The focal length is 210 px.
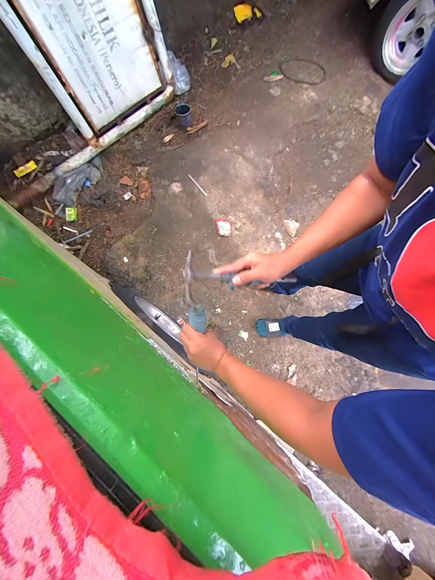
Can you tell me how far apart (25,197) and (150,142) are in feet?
2.524

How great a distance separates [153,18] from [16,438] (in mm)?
1761

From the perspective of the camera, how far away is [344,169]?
137.1cm

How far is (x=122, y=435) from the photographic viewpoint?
0.233m

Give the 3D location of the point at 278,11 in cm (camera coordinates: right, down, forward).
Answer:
(43.5, -198.0, 147.4)

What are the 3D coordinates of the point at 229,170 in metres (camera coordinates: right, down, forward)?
(0.078, -0.750, 1.300)

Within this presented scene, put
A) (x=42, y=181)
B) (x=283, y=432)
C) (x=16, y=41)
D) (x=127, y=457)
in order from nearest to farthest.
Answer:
1. (x=127, y=457)
2. (x=283, y=432)
3. (x=16, y=41)
4. (x=42, y=181)

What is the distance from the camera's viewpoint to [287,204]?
134.3cm

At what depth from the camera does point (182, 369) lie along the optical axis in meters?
0.547

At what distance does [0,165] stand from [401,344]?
6.305 ft

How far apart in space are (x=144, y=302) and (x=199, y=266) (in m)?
0.391

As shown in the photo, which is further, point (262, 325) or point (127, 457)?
point (262, 325)

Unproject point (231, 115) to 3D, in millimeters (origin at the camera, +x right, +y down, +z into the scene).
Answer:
(89, -1131, 1343)

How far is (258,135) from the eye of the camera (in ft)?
4.393

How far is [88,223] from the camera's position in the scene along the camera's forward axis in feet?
4.043

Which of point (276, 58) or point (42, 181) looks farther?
point (276, 58)

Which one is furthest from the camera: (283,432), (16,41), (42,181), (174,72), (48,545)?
(174,72)

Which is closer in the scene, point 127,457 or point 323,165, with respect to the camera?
point 127,457

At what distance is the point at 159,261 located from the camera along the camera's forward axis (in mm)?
1192

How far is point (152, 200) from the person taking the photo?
4.133 ft

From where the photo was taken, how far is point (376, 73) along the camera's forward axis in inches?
56.73

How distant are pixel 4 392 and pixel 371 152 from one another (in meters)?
1.981

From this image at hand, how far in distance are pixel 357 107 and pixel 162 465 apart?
6.921 feet
